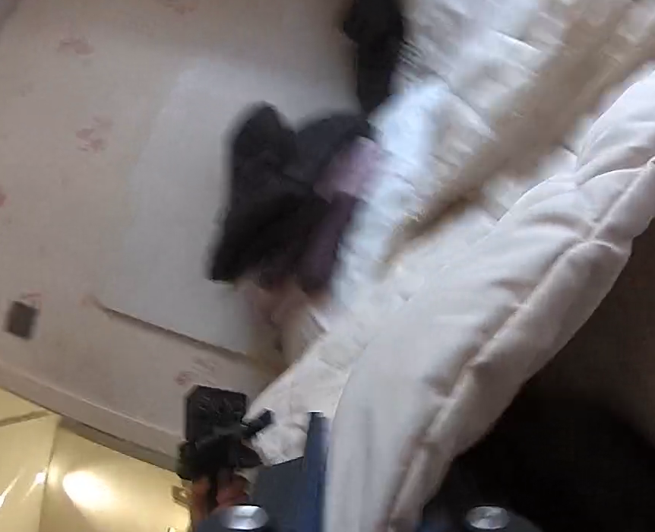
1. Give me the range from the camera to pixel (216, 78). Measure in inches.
53 in
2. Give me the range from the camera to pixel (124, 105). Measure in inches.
51 in
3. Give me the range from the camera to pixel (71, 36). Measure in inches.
51 in
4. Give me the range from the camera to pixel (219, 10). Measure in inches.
54 in
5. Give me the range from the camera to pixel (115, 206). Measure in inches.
48 in
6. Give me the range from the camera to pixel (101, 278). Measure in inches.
47 in
